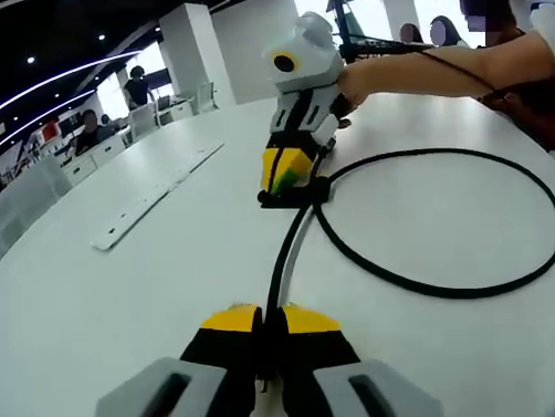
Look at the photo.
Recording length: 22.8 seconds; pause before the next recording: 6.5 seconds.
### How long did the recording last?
The recording lasted 22.8 seconds.

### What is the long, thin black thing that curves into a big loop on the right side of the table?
a black cable

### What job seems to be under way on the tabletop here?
Grippers seem to be handling a black cable on the table.

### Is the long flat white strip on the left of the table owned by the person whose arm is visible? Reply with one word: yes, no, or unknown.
Unknown

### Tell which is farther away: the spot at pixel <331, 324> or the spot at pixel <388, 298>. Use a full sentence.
Of the spot at pixel <331, 324> and the spot at pixel <388, 298>, the one farther from the camera is the spot at pixel <388, 298>.

